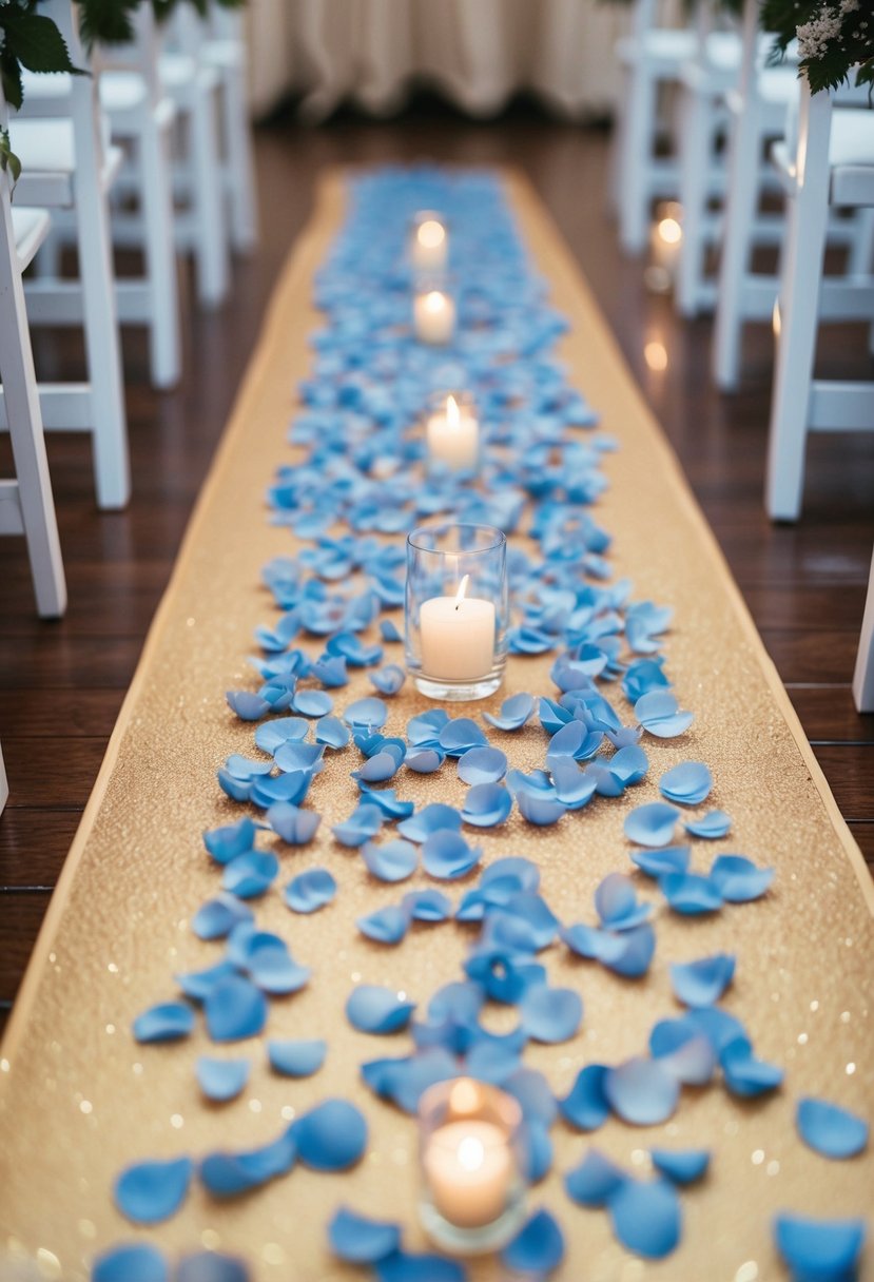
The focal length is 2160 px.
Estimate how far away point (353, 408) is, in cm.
245.1
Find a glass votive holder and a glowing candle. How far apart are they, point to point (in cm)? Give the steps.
Glass votive holder: at (457, 610), depth ≈ 172.2 cm
Glowing candle: at (458, 636), depth ≈ 172.6 cm
Offset in the image plane ≈ 2.0 cm
Depth offset = 172.6 − 172.2 = 0.4 cm
Straight-line distance = √(offset in the image plane² + depth offset²) = √(2.0² + 0.4²) = 2.0 cm
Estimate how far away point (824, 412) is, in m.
2.07
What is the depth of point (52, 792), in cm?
167.0
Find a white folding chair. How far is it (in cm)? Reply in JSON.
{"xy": [197, 153], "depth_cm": 293.1}
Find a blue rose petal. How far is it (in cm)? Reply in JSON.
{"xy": [647, 1217], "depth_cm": 130.2}
